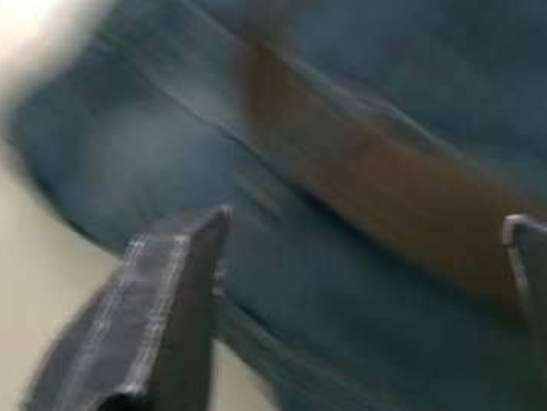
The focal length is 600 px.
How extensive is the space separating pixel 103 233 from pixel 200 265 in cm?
15.6

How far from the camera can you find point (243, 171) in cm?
19.3

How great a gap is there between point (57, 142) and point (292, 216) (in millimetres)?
121

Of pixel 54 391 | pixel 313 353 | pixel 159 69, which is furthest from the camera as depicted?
pixel 159 69

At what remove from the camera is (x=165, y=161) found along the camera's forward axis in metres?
0.213

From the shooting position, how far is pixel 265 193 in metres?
0.185

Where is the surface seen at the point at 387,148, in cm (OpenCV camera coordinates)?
(3.3, -1.6, 17.2)

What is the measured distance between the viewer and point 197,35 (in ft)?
0.765

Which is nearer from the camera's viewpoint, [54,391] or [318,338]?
[54,391]

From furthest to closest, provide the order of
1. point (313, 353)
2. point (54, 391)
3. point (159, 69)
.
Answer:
point (159, 69) > point (313, 353) > point (54, 391)

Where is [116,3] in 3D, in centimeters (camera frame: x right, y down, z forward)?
(-7.1, -9.1, 27.2)

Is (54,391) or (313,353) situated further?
(313,353)

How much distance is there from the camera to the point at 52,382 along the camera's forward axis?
2.48 inches

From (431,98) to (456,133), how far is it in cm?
1.6

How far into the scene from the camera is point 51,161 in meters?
0.259

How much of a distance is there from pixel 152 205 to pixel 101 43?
95 mm

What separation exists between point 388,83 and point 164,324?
0.448 feet

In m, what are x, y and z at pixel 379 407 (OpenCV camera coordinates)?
(0.028, 0.053, 0.161)

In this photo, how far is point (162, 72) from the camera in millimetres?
233

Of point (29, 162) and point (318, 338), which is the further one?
point (29, 162)

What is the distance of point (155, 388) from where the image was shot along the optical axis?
2.49 inches

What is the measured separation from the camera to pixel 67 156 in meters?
0.243

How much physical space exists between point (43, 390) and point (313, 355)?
12.4cm
